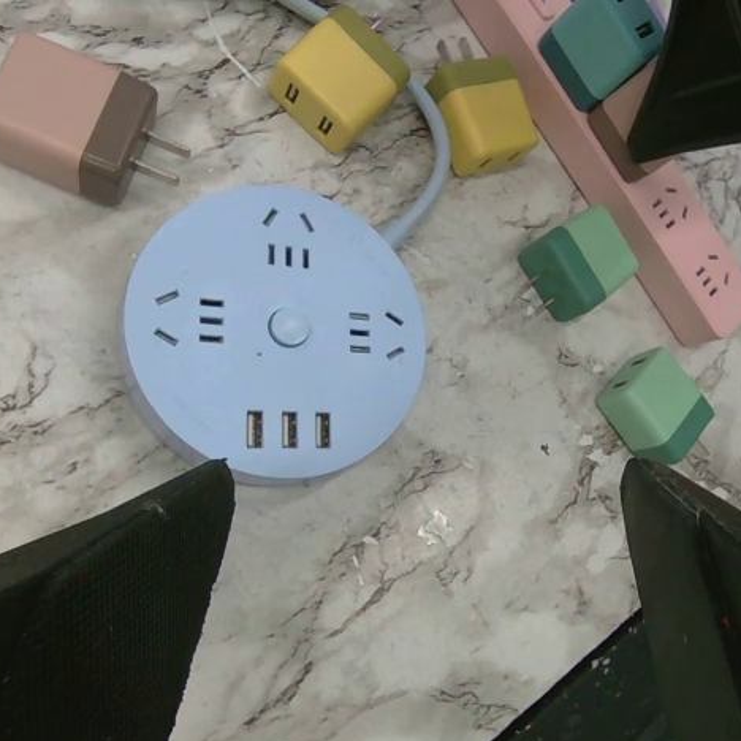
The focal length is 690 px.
**Question:** Would you say the green cube at x=657, y=410 is wider than 20 mm?
**Answer:** Yes

**Question:** What distance separates the green cube at x=657, y=410 from the camera, in mm?
**Answer:** The distance between the lens and the green cube at x=657, y=410 is 323 mm.

